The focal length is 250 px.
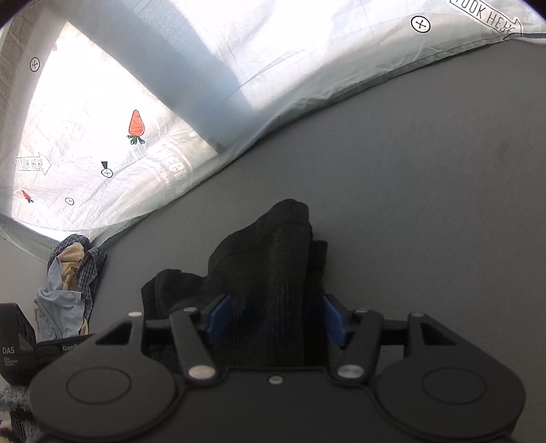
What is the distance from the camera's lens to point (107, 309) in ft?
1.470

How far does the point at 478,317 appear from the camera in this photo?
121mm

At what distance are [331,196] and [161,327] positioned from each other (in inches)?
7.89

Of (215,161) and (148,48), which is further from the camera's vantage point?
(215,161)

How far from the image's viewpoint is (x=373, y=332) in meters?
0.078

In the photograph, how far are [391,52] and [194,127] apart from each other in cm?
32.6

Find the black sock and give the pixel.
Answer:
[273, 252]

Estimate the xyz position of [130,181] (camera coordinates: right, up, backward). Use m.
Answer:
(-0.298, 0.111, -0.440)

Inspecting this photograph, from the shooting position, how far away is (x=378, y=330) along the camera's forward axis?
3.09 inches

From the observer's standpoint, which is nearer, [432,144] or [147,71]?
[432,144]

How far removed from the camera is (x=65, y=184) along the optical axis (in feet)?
1.365

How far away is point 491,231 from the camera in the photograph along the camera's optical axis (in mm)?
139

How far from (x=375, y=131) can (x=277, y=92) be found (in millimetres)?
163

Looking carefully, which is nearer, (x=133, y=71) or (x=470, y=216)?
(x=470, y=216)

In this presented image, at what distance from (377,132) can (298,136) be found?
4.65 inches

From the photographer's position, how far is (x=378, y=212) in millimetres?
206

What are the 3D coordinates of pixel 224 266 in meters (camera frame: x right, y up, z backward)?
(-0.043, -0.024, -0.197)

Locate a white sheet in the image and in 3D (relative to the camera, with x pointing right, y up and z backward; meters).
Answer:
[102, 119], at (-0.291, 0.193, -0.312)

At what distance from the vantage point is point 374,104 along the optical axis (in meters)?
0.278
